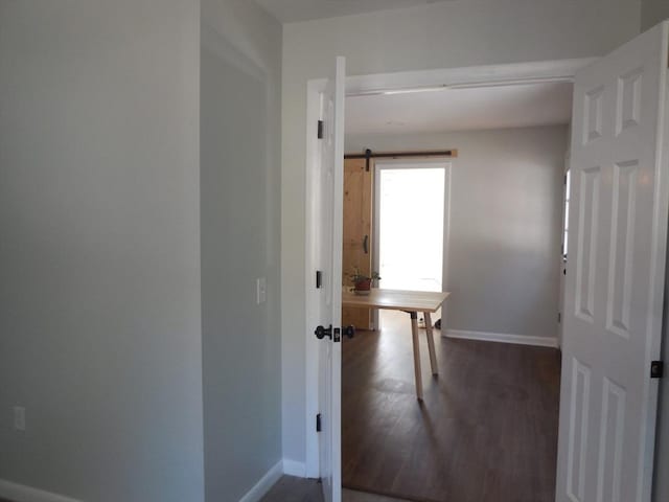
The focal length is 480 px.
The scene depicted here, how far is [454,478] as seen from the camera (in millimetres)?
2621

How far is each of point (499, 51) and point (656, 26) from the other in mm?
732

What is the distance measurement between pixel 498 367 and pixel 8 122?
4.30 m

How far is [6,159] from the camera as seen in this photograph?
2.26 meters

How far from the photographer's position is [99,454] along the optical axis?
2160 mm

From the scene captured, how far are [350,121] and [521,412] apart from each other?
337 centimetres

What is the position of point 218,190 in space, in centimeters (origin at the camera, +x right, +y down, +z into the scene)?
(-48, -25, 199)

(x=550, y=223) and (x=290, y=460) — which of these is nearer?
(x=290, y=460)

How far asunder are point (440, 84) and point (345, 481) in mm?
2114

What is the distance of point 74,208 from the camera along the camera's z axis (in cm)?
212

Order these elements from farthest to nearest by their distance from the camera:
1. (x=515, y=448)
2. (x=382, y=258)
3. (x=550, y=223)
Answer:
(x=382, y=258)
(x=550, y=223)
(x=515, y=448)

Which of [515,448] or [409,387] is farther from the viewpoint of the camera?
[409,387]

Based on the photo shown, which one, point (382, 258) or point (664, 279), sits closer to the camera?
point (664, 279)

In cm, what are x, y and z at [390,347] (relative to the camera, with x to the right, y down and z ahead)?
(63, 109, 536)

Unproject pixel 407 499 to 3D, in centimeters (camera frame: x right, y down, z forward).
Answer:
(37, 126, 242)

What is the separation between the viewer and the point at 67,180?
2.13 metres

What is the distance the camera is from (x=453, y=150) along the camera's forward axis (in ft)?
18.4

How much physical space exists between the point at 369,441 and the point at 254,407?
1041 mm

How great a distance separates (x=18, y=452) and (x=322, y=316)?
164 cm

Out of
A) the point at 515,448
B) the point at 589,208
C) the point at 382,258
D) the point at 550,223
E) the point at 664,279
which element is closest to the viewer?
the point at 664,279

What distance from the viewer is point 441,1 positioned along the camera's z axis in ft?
7.21

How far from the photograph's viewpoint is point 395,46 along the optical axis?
7.57 ft

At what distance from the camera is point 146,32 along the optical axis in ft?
6.29
